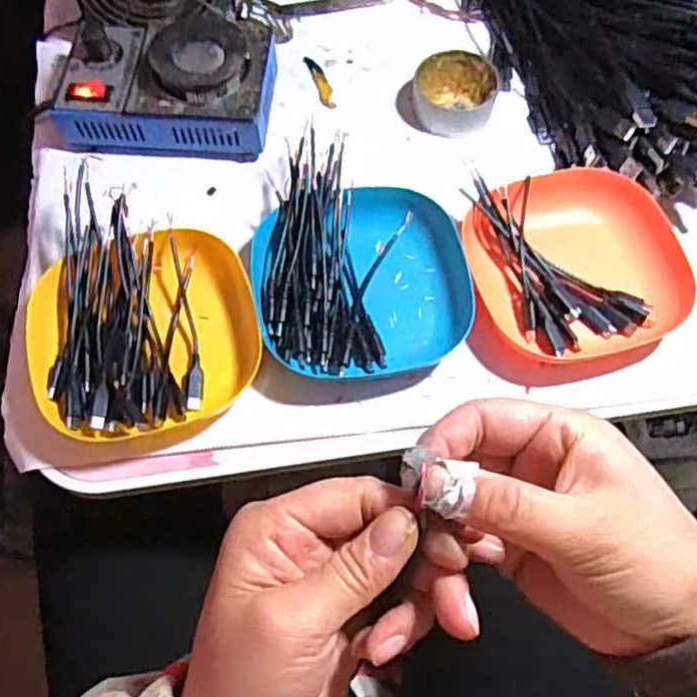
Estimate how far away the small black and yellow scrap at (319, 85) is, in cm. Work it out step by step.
Opposite edges: (310, 57), (331, 109)
Actual span ≈ 4.6 cm
Span in pixels = √((331 - 310)² + (109 - 57)²) = 56 px
Focal length ≈ 660 px
Depth = focal length · actual span / span in pixels = 660 · 4.6 / 56 = 54.2 cm
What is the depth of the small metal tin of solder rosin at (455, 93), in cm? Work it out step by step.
Opposite edges: (411, 91), (498, 91)
Actual span ≈ 6.8 cm
Span in pixels = 498 - 411 = 87 px
Depth = focal length · actual span / span in pixels = 660 · 6.8 / 87 = 51.6 cm
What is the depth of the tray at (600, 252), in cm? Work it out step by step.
Opposite edges: (468, 267), (692, 267)
Actual span ≈ 15.1 cm
Span in pixels = 692 - 468 = 224 px
Depth = focal length · actual span / span in pixels = 660 · 15.1 / 224 = 44.5 cm
